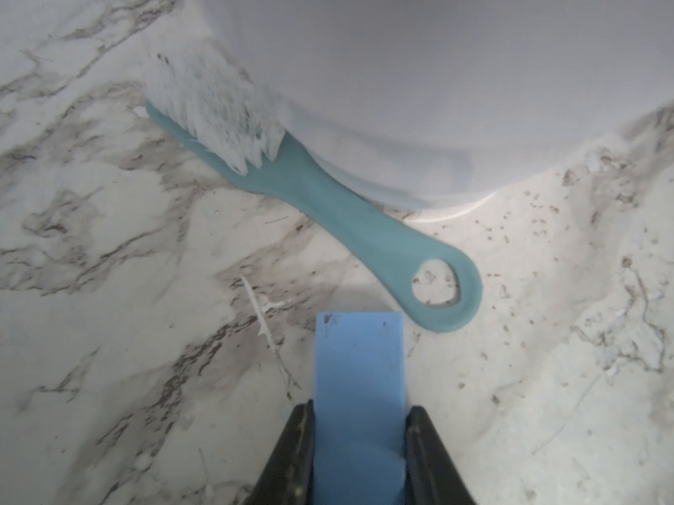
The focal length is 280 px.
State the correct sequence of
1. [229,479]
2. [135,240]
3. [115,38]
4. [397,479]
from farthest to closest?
1. [115,38]
2. [135,240]
3. [229,479]
4. [397,479]

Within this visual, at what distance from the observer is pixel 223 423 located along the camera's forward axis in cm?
10.5

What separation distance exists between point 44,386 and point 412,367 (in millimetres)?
140

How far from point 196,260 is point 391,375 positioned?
8.7 cm

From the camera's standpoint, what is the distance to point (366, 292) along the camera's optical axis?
0.355 feet

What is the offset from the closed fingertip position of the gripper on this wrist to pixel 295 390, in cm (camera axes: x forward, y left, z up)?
(1.0, 2.1, 0.5)

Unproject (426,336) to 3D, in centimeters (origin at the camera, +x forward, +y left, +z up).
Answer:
(10.3, -3.3, -2.9)

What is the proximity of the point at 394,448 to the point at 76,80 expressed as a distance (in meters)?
0.195

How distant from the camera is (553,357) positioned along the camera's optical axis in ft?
0.320

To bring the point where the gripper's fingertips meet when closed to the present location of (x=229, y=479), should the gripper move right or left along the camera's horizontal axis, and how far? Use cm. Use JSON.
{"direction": "left", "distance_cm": 4.3}

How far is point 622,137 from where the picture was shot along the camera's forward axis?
110mm

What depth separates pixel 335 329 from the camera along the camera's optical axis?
0.275ft

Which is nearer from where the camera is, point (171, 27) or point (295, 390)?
point (295, 390)

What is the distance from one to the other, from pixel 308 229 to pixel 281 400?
0.061 m

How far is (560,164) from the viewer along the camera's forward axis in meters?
0.111

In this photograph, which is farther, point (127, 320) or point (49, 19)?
point (49, 19)

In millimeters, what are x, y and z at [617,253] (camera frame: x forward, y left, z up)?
(102, -108, 0)

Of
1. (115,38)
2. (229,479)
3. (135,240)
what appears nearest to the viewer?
(229,479)

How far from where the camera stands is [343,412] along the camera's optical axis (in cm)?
7.9

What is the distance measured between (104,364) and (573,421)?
173 millimetres

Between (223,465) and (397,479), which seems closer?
(397,479)

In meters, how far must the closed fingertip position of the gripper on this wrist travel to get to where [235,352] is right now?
0.049

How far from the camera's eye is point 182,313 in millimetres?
114

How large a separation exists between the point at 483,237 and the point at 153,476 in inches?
5.77

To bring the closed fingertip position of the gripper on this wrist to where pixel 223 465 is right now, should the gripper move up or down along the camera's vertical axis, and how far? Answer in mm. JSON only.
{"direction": "down", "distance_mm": 19}

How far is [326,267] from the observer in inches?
4.40

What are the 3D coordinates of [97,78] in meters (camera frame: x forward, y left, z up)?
(0.140, 0.110, 0.076)
